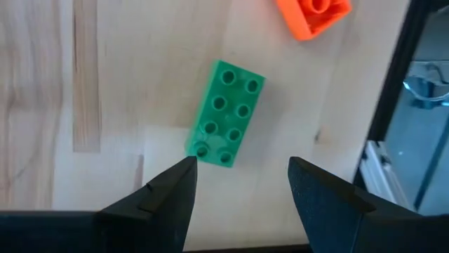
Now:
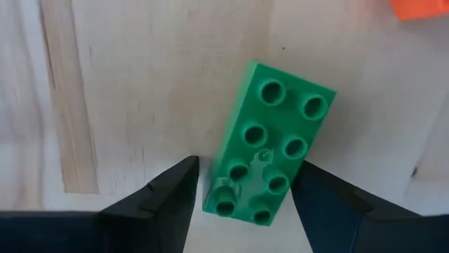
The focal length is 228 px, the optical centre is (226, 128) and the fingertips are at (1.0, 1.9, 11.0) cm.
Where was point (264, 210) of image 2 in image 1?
[227, 153]
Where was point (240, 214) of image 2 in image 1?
[212, 157]
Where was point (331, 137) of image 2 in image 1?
[265, 110]
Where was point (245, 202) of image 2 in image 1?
[215, 148]
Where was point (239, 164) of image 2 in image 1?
[210, 122]
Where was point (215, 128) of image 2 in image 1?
[192, 96]
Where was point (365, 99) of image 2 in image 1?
[283, 86]
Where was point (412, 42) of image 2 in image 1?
[304, 53]
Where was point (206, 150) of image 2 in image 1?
[186, 111]
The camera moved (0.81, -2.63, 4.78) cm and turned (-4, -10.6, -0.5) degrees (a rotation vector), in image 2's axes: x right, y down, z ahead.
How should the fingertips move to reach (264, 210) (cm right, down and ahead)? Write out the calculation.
Same point in image 1: (227, 153)
Lens distortion: small
Without the rotation = (227, 153) rotated by (4, 10.6, 0.5) degrees = (269, 137)
Disparity in y = 137 - 210 = -73 px
Pixels from centre = 137 - 128 = 9 px
Depth = (focal length · move down - pixels from centre · move ahead) / disparity = (228 · (-2.63) - 9 · 4.78) / (-73) = (-599.64 - 43.02) / (-73) = -642.66 / (-73) = 8.8 cm
Right of the camera = (x - centre x) · depth / focal length = (264 - 226) · 8.8 / 228 = 1.5 cm
Down from the camera = (y - centre y) · depth / focal length = (210 - 128) · 8.8 / 228 = 3.2 cm
From the fingertips = (right, down, depth) - fingertips = (1.5, 3.2, 8.8) - (1.0, 1.9, 11.0) = (0.5, 1.3, -2.2) cm
Between the fingers? yes
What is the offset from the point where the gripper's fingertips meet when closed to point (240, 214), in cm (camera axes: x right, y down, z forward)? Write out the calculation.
Same point in image 1: (212, 157)
Lens distortion: small
Without the rotation = (212, 157) rotated by (4, 10.6, 0.5) degrees = (254, 141)
Disparity in y = 141 - 214 = -73 px
Pixels from centre = 141 - 128 = 13 px
Depth = (focal length · move down - pixels from centre · move ahead) / disparity = (228 · (-2.63) - 13 · 4.78) / (-73) = (-599.64 - 62.14) / (-73) = -661.78 / (-73) = 9.1 cm
Right of the camera = (x - centre x) · depth / focal length = (240 - 226) · 9.1 / 228 = 0.6 cm
Down from the camera = (y - centre y) · depth / focal length = (214 - 128) · 9.1 / 228 = 3.4 cm
From the fingertips = (right, down, depth) - fingertips = (0.6, 3.4, 9.1) - (1.0, 1.9, 11.0) = (-0.4, 1.5, -1.9) cm
Between the fingers? yes
